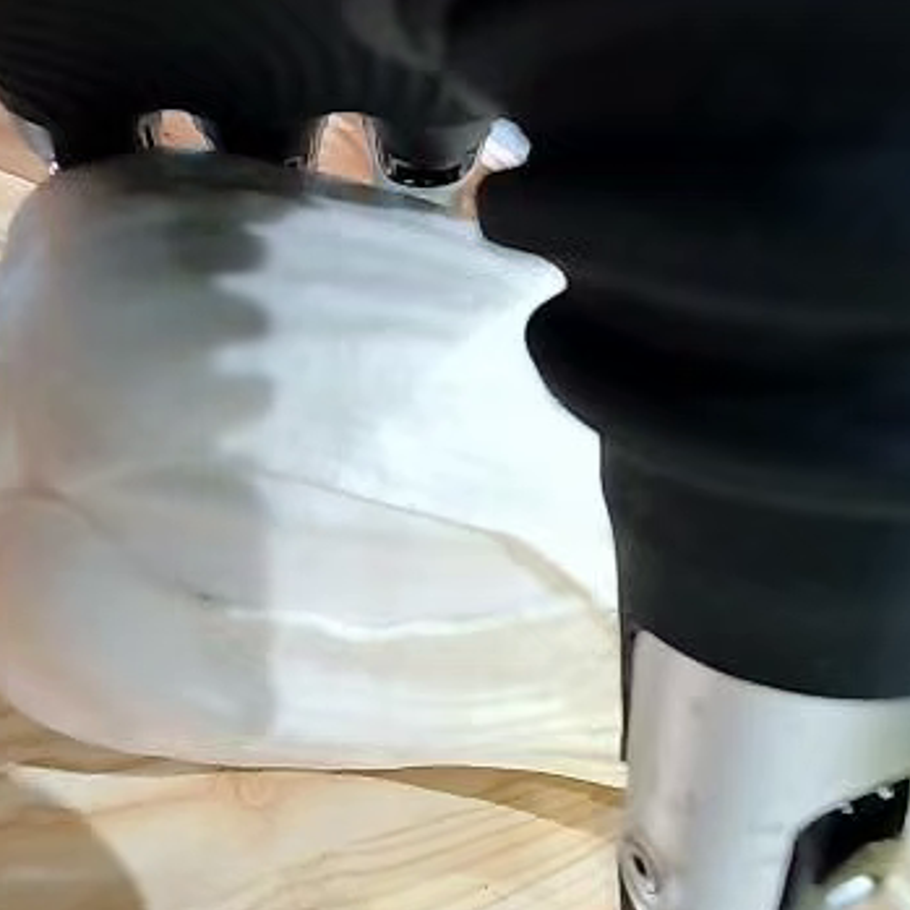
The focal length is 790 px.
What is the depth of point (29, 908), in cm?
15.3
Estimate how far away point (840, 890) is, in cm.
9.3
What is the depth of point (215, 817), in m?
0.18
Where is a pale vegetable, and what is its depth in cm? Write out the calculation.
Position in the image: (269, 509)
Endpoints: (272, 762), (300, 179)
Apparent span = sqrt((300 - 272)**2 + (762 - 179)**2) = 584 px
True span ~ 9.5 cm
Distance = focal length * true span / apparent span = 790 * 9.5 / 584 = 12.9 cm
